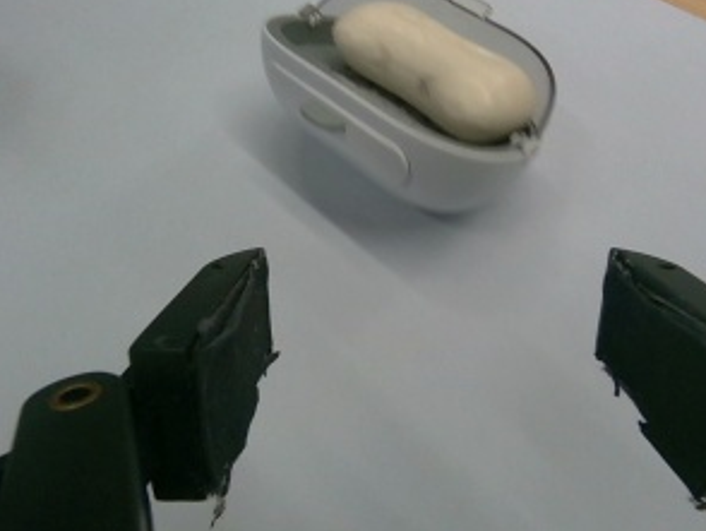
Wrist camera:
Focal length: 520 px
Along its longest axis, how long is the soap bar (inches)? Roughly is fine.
3
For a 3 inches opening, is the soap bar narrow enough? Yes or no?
Yes
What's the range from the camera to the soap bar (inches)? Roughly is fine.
8
